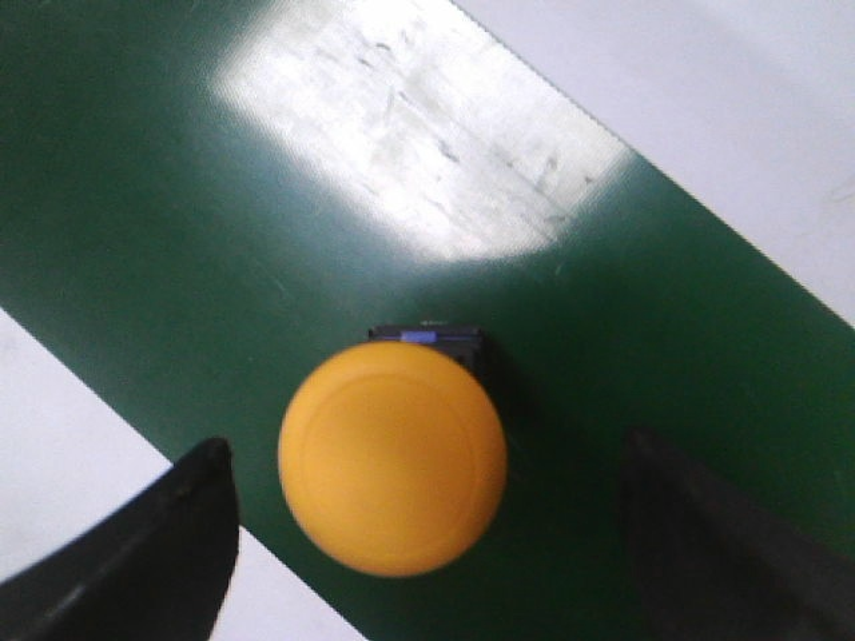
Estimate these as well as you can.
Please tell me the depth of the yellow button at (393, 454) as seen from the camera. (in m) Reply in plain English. 0.097 m.
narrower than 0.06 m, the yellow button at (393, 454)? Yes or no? yes
